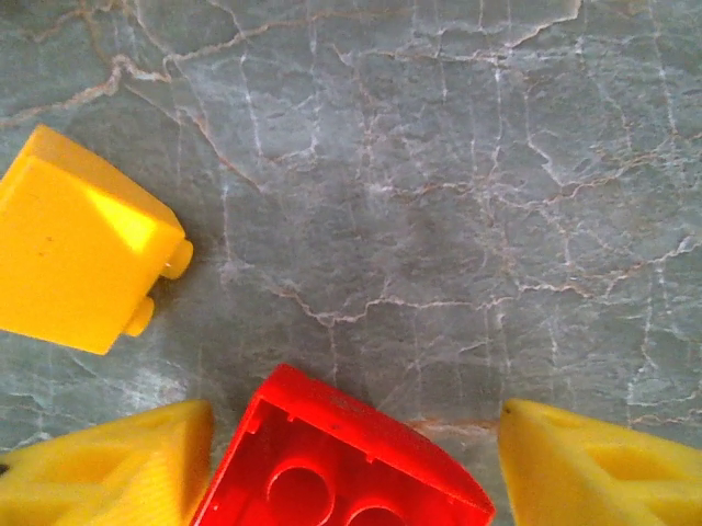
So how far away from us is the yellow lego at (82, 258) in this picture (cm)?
It's 7.9cm away.

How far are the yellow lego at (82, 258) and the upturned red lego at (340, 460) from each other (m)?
roughly 0.062m

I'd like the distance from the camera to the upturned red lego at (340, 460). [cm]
The depth is 8.3cm.

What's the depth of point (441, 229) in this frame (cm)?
Around 9.8cm.

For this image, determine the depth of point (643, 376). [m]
0.097m, roughly.

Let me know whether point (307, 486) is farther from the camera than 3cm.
Yes

